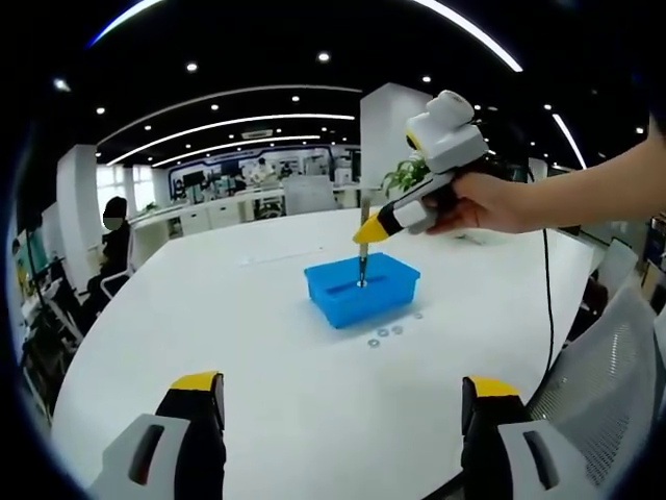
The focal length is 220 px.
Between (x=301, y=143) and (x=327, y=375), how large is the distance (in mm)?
5277

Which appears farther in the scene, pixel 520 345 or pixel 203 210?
pixel 203 210

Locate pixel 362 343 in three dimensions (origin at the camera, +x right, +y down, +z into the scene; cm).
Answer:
(2.4, 10.1, 28.7)

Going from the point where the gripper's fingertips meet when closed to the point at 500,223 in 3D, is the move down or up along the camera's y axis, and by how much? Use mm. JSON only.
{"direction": "up", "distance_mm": 106}

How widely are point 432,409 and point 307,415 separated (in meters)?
0.131

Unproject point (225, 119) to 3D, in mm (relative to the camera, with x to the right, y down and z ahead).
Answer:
(-2365, -2955, 3108)

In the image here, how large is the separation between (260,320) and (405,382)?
0.238 meters

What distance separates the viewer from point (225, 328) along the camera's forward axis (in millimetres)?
309

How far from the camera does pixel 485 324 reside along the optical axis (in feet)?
0.979

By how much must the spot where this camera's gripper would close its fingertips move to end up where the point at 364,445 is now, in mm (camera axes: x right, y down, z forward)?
(15, 106, 40)

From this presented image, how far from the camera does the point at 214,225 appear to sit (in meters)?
2.215

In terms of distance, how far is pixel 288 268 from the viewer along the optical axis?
0.508 metres

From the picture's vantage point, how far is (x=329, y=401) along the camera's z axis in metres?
0.204

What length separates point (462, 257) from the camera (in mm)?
551

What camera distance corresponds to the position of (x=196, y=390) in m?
0.069

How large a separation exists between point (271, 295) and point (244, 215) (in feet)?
8.975

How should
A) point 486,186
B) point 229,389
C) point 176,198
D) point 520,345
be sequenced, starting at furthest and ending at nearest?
point 176,198 → point 520,345 → point 229,389 → point 486,186

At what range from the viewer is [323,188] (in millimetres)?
1776

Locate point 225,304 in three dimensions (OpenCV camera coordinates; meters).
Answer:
(-0.227, 0.068, 0.369)

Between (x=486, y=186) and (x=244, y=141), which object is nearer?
(x=486, y=186)

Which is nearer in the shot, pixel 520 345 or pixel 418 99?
pixel 520 345

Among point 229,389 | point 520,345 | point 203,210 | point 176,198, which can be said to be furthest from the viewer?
point 176,198

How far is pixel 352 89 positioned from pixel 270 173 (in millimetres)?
2655

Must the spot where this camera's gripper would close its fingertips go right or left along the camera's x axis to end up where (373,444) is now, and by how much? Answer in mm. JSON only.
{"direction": "right", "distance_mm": 23}

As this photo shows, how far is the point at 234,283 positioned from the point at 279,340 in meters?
0.224

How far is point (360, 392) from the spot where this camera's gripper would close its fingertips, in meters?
0.127

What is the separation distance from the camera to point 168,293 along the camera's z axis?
0.399m
